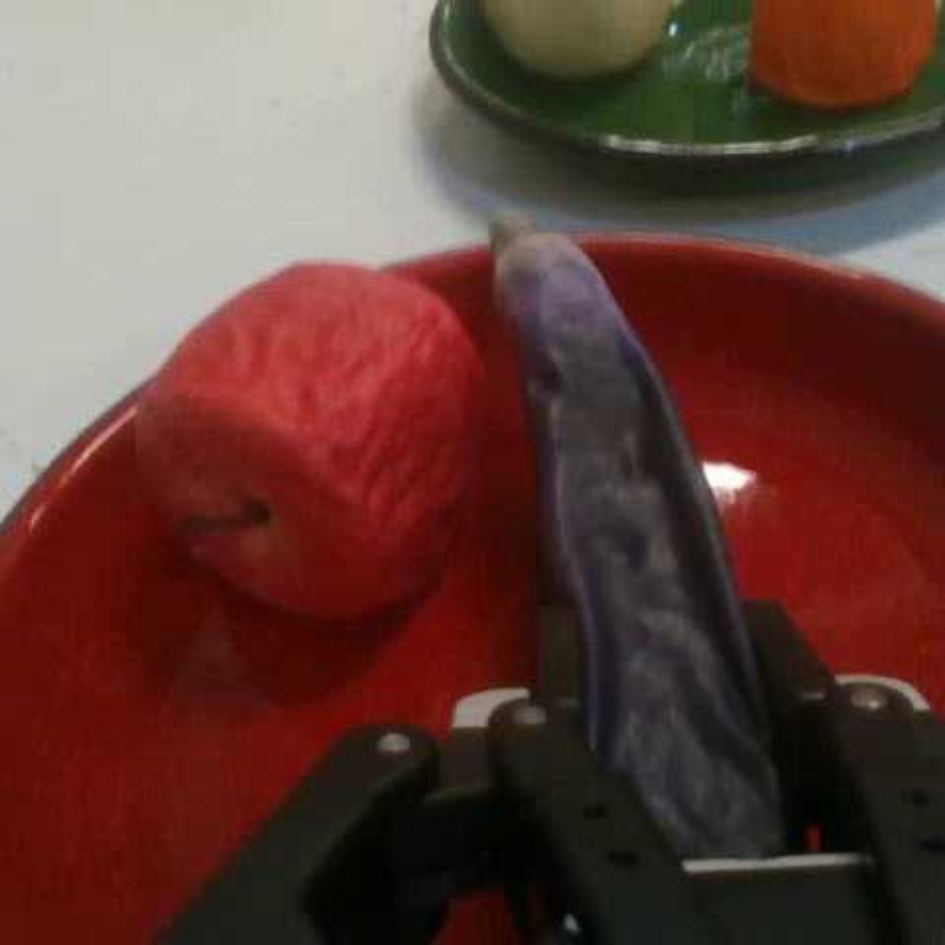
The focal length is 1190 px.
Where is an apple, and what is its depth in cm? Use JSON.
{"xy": [314, 436], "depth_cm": 22.9}
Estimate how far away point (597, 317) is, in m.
0.20
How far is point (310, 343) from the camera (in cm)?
24.2
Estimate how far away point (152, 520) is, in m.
0.28
